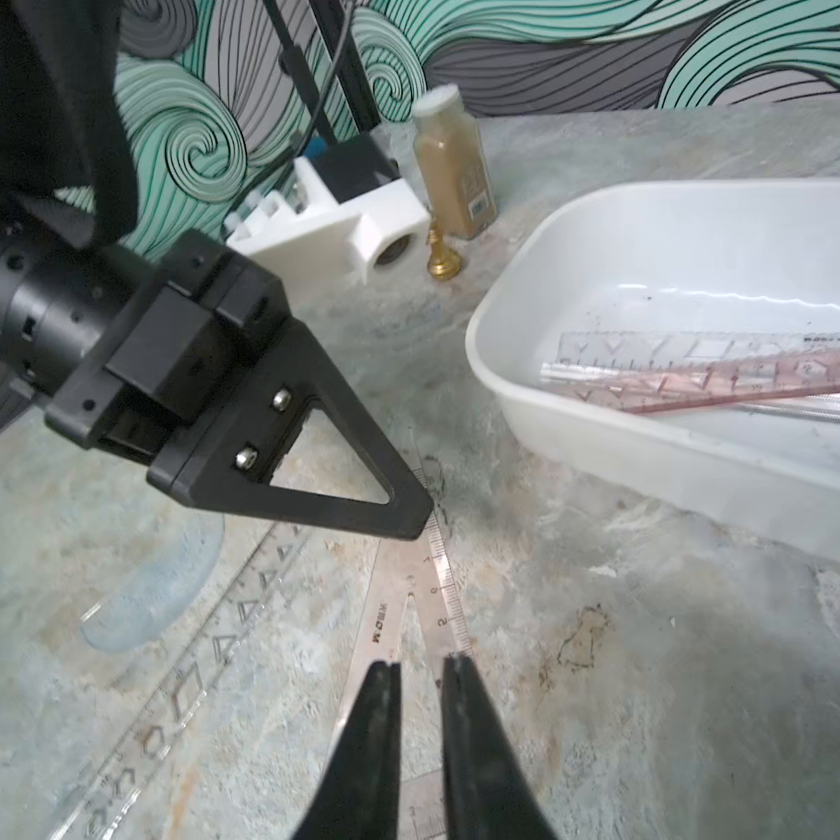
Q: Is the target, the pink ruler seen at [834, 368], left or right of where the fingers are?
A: Right, that's it.
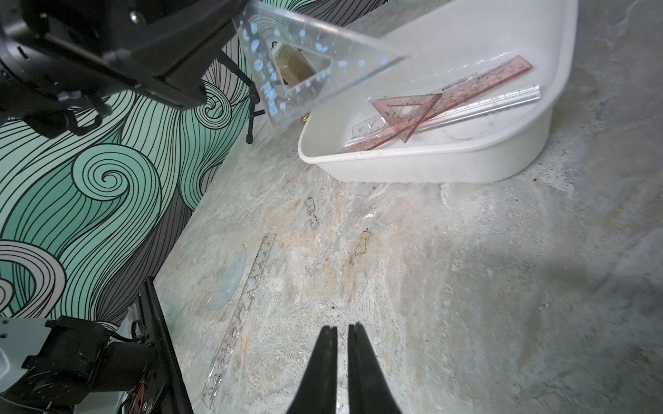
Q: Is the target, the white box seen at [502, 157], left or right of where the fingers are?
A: Right, that's it.
